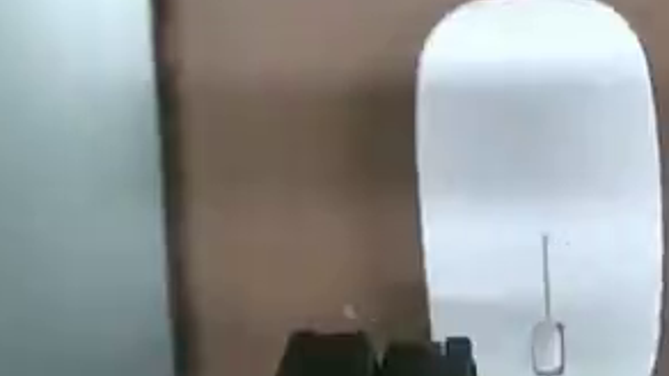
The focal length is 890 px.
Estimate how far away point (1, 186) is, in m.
0.219
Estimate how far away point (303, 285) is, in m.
0.232
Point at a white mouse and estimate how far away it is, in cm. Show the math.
Pixel: (539, 209)
Edge pixels: (420, 215), (661, 204)
Size in pixels = sqrt((661 - 420)**2 + (215 - 204)**2) = 241 px
Real size ~ 5.9 cm
Depth = focal length * real size / size in pixels = 890 * 5.9 / 241 = 21.8 cm
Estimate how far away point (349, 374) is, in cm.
13.1
